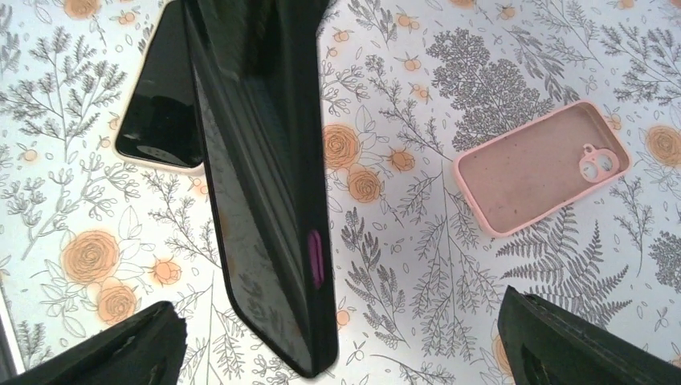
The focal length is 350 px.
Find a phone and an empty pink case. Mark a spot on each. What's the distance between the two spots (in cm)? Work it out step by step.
Phone: at (253, 241), depth ≈ 12.5 cm
Empty pink case: at (542, 165), depth ≈ 29.5 cm
Offset across the image ≈ 20.9 cm
Depth offset = 29.5 - 12.5 = 17.0 cm
Total distance = √(offset across the image² + depth offset²) = √(20.9² + 17.0²) = 26.9 cm
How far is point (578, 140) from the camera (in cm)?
30.4
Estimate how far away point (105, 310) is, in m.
0.245
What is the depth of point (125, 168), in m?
0.269
